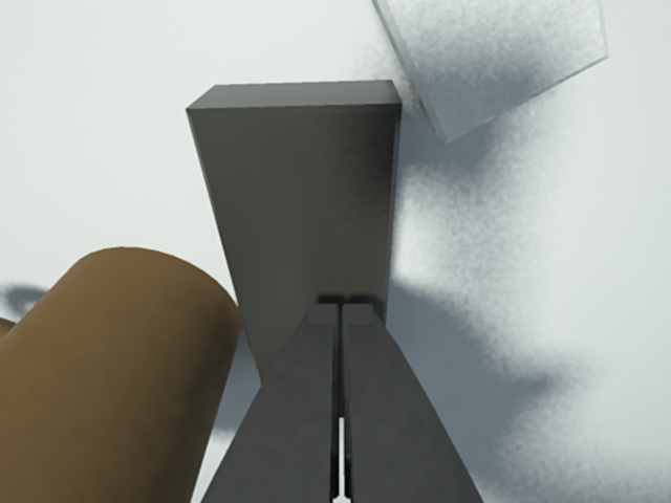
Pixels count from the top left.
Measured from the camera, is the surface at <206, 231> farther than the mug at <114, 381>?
yes

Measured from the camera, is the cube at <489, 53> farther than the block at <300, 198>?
no

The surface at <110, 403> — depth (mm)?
87

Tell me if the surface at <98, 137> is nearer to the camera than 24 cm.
yes

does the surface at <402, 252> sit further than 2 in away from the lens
yes

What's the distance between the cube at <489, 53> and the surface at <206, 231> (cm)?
10

